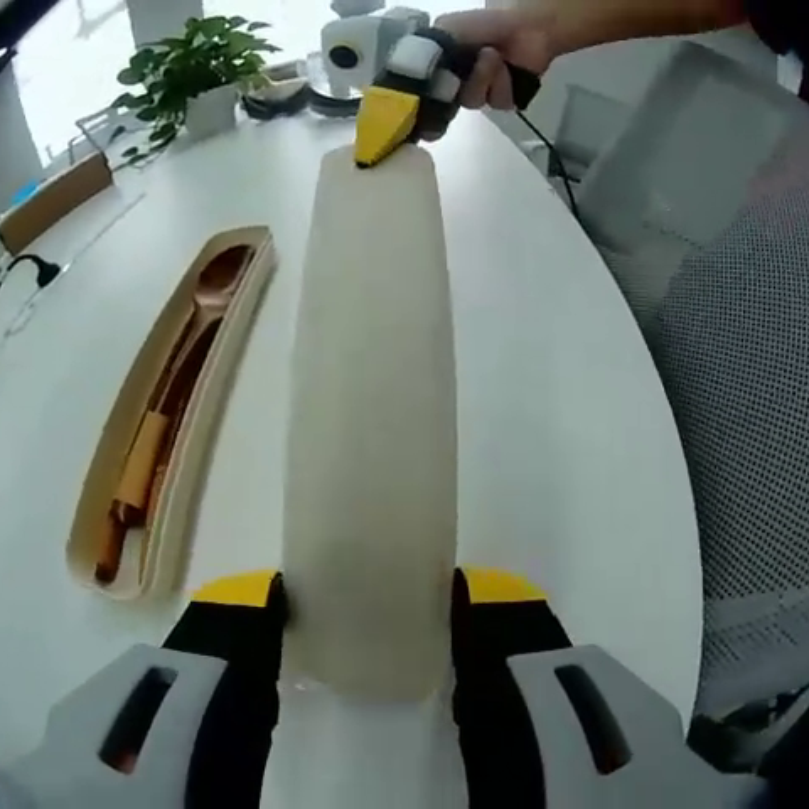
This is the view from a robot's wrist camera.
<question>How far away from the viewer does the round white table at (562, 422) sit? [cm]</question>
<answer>16 centimeters</answer>
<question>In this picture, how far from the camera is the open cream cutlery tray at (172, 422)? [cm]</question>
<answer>15 centimeters</answer>
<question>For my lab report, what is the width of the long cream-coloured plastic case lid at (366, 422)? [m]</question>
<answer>0.05 meters</answer>
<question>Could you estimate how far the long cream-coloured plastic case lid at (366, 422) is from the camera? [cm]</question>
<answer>10 centimeters</answer>
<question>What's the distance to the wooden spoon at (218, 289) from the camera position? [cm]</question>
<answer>19 centimeters</answer>
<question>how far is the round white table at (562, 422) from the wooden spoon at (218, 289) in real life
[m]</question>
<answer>0.20 meters</answer>
